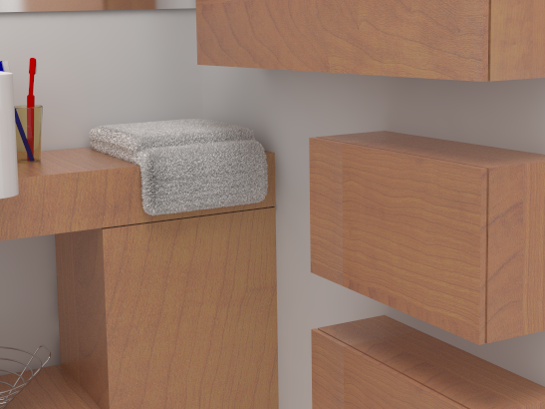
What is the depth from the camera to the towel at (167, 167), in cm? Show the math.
Edges: (90, 146), (253, 133)
Actual size across the line of sight ≈ 38.0 cm
Size in the image = √((253 - 90)² + (146 - 133)²) = 164 px
Focal length ≈ 880 px
Distance from the camera = focal length · actual size / size in the image = 880 · 38.0 / 164 = 203.9 cm
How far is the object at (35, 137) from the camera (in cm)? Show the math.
Edges: (25, 105), (25, 160)
Actual size across the line of sight ≈ 12.3 cm
Size in the image = 160 - 105 = 55 px
Distance from the camera = focal length · actual size / size in the image = 880 · 12.3 / 55 = 196.8 cm
